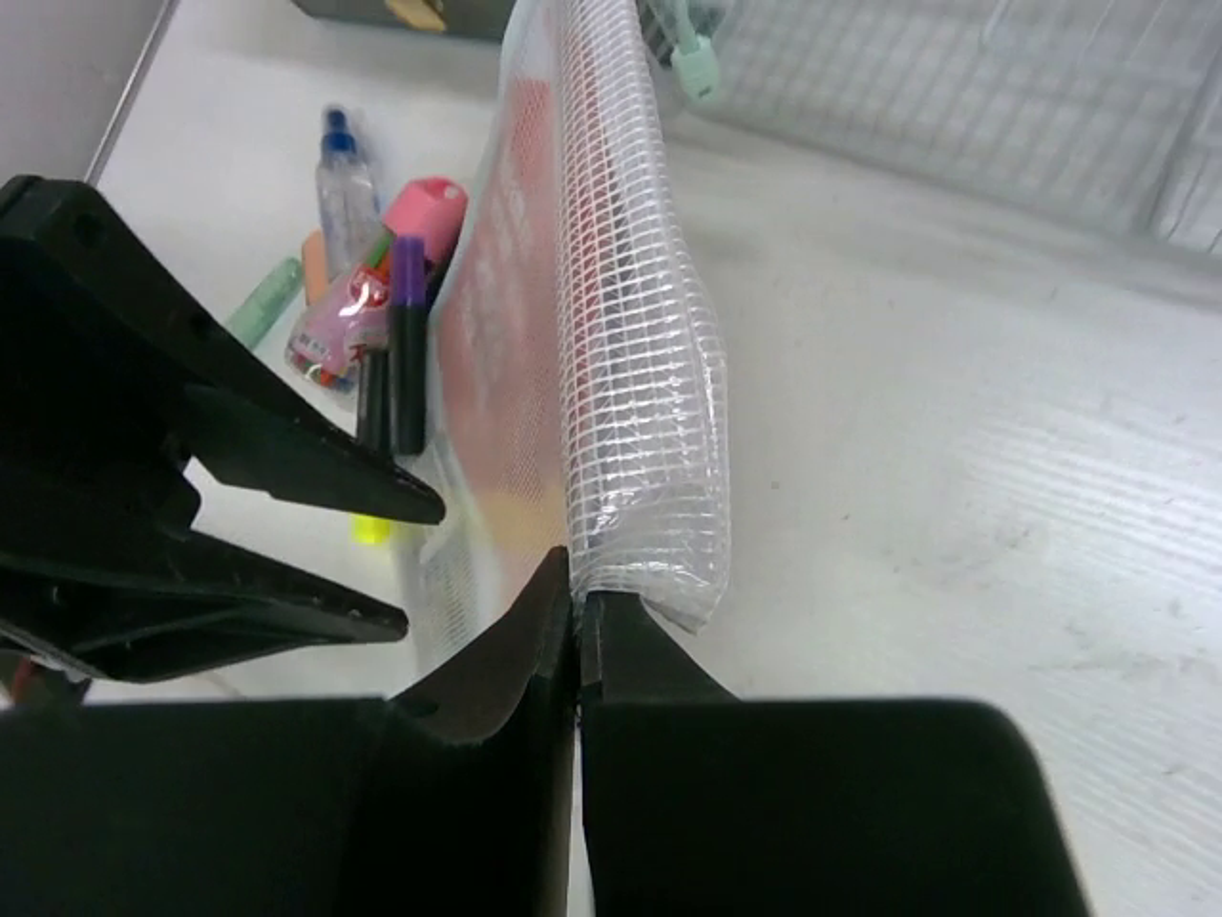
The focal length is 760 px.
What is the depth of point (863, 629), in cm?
29.3
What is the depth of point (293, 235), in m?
0.504
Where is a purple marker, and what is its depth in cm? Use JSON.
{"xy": [409, 272], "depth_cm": 36.9}
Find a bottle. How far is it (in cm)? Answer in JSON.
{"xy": [340, 176], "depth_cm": 45.6}
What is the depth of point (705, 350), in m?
0.133
